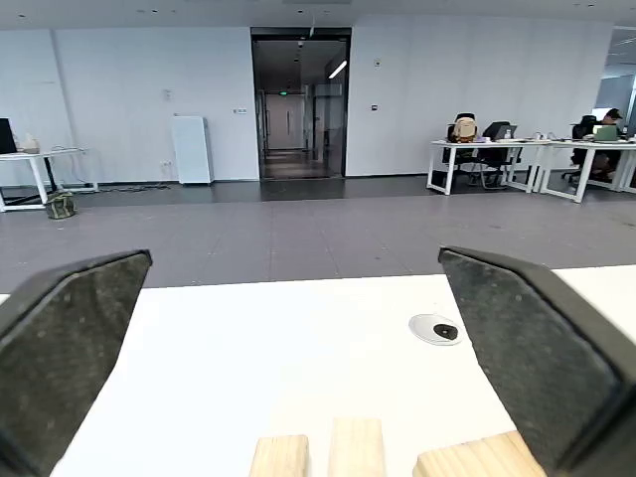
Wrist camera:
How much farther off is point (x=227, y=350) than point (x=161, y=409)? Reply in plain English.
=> Behind point (x=161, y=409), at a greater camera distance, sits point (x=227, y=350), by 7.8 cm.
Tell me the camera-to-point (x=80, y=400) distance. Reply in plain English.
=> Point (x=80, y=400) lies at roughly 6.5 cm from the camera.
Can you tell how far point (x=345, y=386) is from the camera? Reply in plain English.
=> Point (x=345, y=386) lies at roughly 30.2 cm from the camera.
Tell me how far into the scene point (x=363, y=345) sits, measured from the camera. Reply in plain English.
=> The distance between the lens and point (x=363, y=345) is 36.0 cm.
